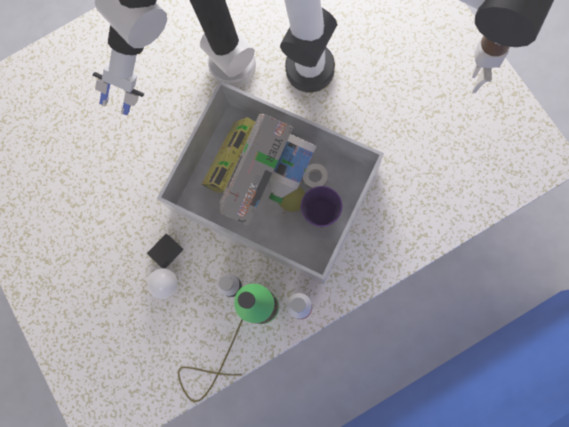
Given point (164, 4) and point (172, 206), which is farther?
point (164, 4)

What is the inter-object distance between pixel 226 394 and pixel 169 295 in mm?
701

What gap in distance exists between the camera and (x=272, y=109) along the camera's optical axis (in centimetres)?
132.4

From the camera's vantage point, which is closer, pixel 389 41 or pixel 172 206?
pixel 172 206

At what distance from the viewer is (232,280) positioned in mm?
1268

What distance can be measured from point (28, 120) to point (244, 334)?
75.1 centimetres

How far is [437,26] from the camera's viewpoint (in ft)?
4.754

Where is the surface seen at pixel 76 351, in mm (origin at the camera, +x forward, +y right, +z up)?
(1348, -471, -314)

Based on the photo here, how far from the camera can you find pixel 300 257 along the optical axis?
135.6 cm

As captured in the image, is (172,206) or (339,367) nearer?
(172,206)

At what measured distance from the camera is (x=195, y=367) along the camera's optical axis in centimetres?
132.2

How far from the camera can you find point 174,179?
1.313 meters

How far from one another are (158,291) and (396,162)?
2.028 feet

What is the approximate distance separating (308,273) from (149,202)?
42.8cm

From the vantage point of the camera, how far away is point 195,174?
55.50 inches

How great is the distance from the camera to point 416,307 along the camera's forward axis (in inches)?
75.32

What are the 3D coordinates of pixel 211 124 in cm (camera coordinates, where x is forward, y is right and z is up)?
(138.0, -17.0, 20.8)
